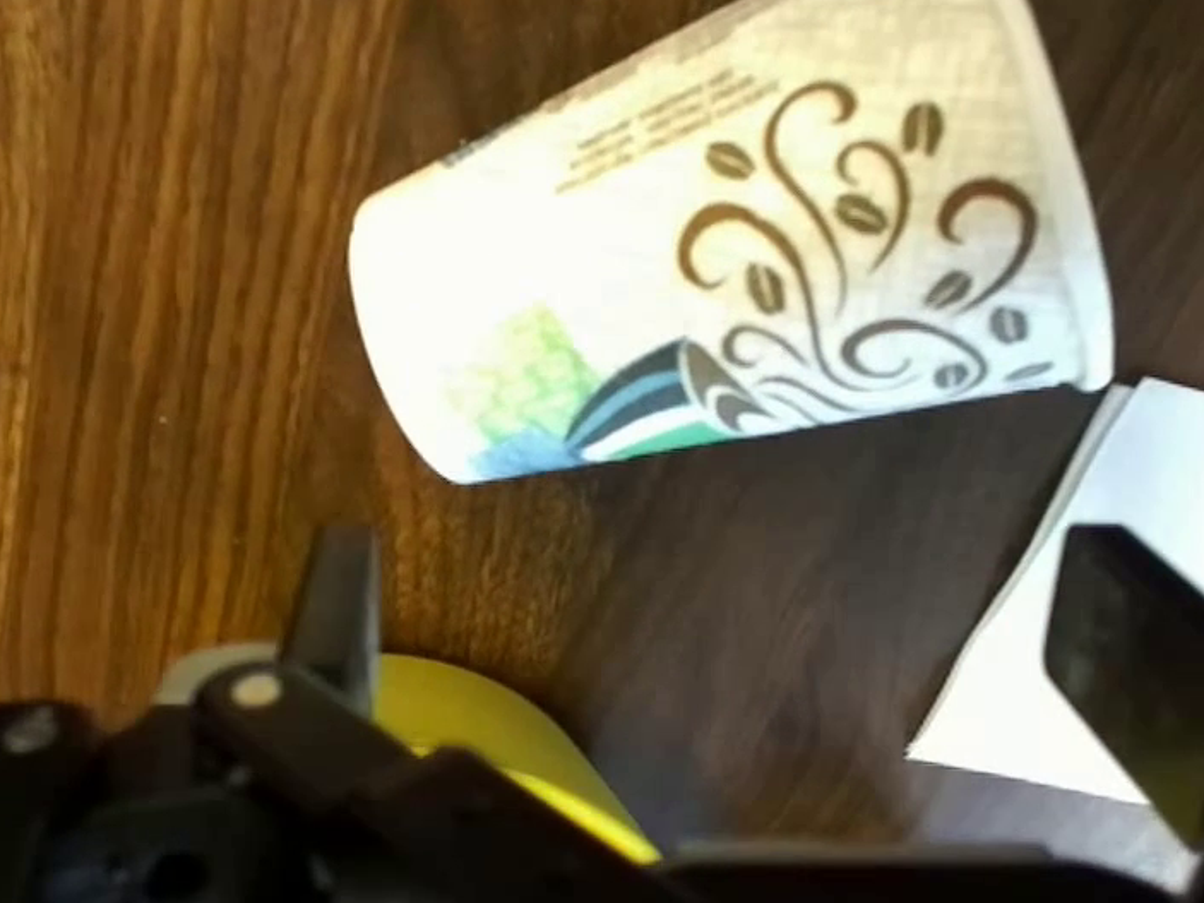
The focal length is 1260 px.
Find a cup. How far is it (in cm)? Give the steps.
Position in the image: (739, 223)
Endpoints: (362, 337), (1065, 119)
Size in pixels = √((1065 − 362)² + (337 − 119)²) = 736 px
Actual size ≈ 11.4 cm
Depth = focal length × actual size / size in pixels = 1260 × 11.4 / 736 = 19.5 cm
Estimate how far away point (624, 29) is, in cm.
25.0
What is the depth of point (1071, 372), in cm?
20.0
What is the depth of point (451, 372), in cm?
21.4
